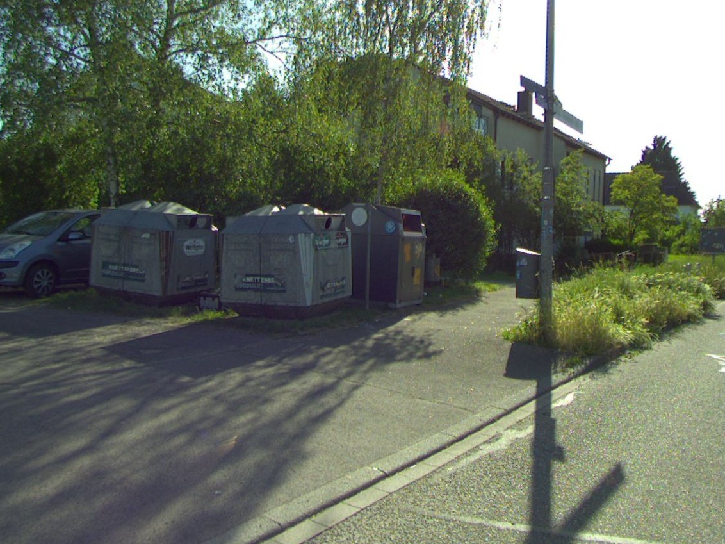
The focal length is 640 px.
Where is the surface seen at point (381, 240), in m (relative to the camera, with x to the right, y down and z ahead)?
(0.31, -0.52, 10.93)

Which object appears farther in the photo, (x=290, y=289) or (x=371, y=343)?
(x=290, y=289)

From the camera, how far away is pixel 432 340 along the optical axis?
27.2ft

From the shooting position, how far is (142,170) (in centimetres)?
1402

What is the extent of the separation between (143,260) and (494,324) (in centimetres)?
543

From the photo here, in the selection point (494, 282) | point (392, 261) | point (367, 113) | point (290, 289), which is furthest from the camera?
point (494, 282)

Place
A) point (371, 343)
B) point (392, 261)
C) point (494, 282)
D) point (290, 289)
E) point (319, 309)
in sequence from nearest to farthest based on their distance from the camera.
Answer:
point (371, 343), point (290, 289), point (319, 309), point (392, 261), point (494, 282)

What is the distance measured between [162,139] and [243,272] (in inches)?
322

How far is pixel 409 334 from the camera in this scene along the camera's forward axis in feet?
27.7

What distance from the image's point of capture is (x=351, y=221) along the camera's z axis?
36.6ft

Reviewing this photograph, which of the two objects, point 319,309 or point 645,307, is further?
point 645,307

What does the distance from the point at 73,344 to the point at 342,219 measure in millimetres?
5635

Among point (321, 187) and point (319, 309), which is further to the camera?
point (321, 187)

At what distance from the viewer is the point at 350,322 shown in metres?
9.02

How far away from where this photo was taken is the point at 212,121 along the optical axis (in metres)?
15.3

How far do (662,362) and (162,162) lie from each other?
1082 cm

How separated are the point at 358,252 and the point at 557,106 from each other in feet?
13.0

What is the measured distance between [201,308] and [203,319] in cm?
136

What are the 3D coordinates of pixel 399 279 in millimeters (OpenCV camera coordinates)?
(617, 108, 10826)

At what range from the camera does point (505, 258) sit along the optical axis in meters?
26.4

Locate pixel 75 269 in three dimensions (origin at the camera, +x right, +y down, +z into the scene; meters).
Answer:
(-4.82, -0.04, 10.39)

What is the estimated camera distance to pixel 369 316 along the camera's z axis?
31.5ft

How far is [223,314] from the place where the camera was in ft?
29.6
